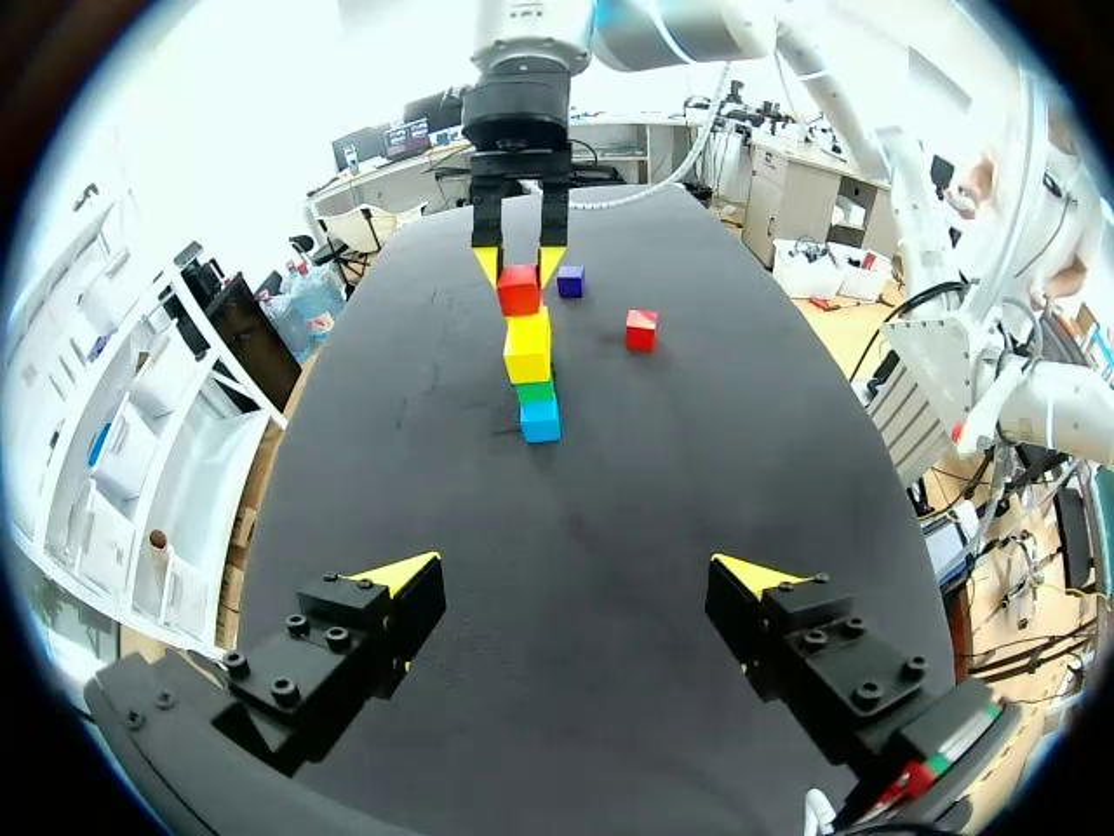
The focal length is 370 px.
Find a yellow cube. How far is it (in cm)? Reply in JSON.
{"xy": [528, 349], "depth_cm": 26.5}
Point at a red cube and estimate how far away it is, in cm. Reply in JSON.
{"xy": [519, 291], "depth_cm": 26.8}
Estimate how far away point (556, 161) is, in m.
0.220
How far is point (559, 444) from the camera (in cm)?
32.0
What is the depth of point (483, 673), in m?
0.214
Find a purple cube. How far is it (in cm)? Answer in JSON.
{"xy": [570, 277], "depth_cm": 42.7}
